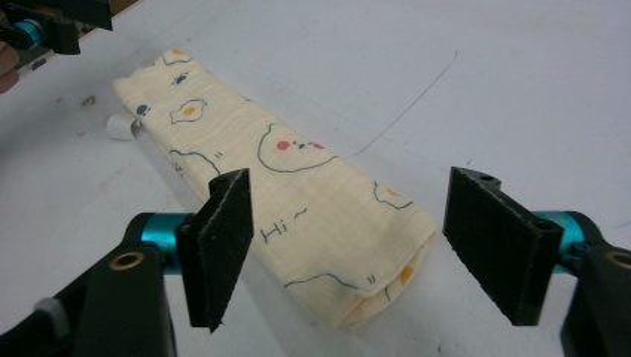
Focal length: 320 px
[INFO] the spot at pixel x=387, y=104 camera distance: 224 mm
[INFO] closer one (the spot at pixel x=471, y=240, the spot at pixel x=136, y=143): the spot at pixel x=471, y=240
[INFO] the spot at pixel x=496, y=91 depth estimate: 205 mm
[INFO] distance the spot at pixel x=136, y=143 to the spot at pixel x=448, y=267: 261 mm
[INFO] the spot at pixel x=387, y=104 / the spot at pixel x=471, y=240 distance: 153 mm
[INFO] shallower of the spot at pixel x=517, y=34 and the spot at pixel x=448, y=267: the spot at pixel x=448, y=267
